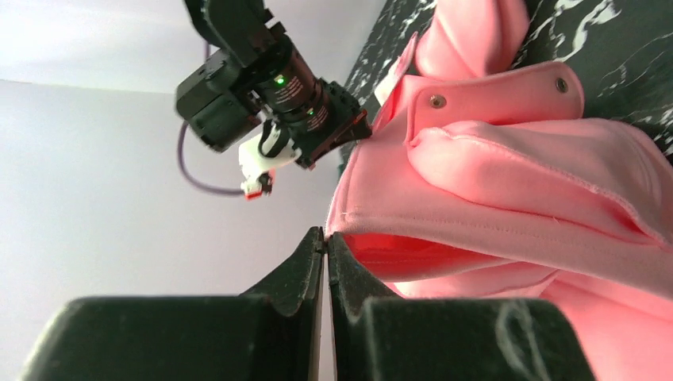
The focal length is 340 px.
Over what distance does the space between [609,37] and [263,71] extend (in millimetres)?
325

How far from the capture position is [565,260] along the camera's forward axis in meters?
0.170

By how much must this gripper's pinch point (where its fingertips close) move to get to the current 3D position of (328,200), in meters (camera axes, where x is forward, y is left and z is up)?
(0.759, 0.003, 0.000)

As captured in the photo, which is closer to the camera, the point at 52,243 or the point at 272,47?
the point at 272,47

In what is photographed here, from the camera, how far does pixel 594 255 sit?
175mm

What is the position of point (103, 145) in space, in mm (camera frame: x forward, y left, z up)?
(798, 533, 113)

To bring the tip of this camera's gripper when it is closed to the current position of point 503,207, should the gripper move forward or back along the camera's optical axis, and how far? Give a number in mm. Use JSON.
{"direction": "forward", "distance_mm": 34}

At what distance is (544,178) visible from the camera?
0.618 ft

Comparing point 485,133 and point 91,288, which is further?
point 91,288

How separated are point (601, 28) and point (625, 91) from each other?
0.069 metres

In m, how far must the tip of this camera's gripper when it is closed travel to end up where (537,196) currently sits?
0.122

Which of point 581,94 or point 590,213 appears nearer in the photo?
point 590,213

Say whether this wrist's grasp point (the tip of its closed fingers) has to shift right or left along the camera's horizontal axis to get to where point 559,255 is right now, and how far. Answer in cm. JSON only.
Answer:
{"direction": "right", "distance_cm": 11.7}

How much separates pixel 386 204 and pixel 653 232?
0.497 ft

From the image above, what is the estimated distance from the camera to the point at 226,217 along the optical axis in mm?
806

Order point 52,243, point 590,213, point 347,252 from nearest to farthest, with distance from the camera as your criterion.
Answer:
point 347,252 → point 590,213 → point 52,243

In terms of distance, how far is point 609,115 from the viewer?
0.322 m

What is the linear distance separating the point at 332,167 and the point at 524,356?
93.8cm

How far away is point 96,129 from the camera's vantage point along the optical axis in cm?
80.9

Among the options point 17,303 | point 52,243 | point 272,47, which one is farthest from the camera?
point 52,243

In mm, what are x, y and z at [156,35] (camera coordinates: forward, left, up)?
(735, 376, 343)

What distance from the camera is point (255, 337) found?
0.108ft

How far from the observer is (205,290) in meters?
0.723

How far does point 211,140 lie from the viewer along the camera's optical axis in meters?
0.318

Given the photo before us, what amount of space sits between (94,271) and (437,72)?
73.1cm

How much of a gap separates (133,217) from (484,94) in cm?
73.8

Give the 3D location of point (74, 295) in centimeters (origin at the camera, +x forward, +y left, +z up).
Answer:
(65.7, 49.7, -19.8)
